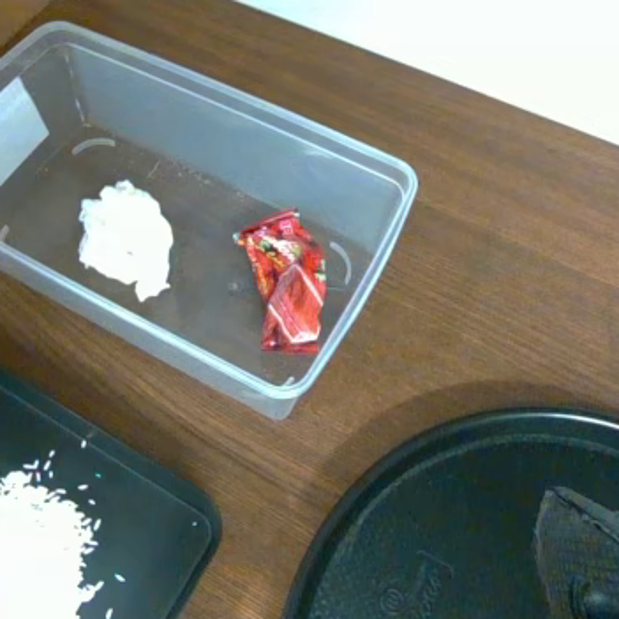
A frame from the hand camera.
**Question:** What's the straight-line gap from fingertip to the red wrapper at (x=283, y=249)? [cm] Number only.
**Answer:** 34.4

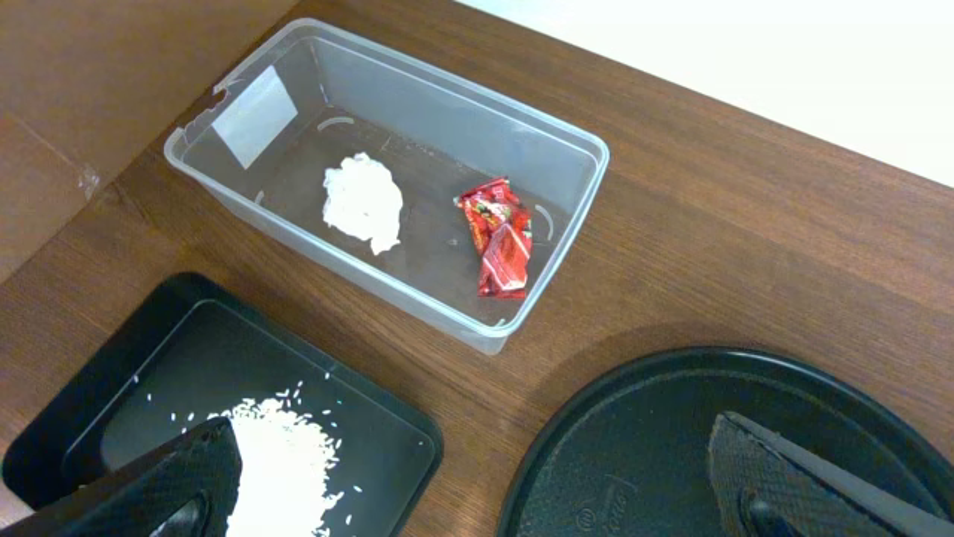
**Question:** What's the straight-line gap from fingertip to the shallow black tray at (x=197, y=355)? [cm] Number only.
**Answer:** 38.6

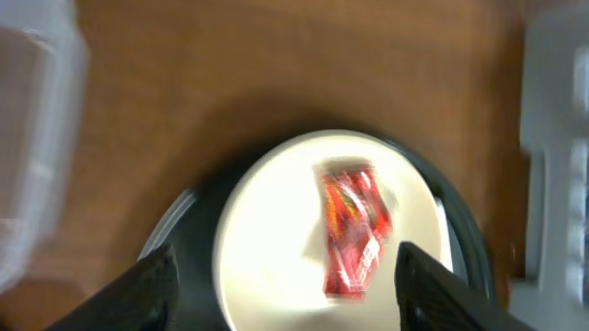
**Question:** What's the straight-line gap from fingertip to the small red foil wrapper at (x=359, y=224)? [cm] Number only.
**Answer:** 24.1

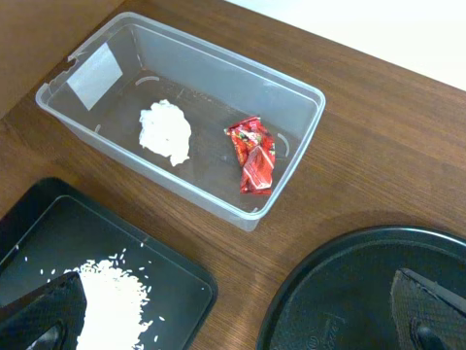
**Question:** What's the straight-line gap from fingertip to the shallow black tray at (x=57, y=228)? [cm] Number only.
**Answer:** 38.7

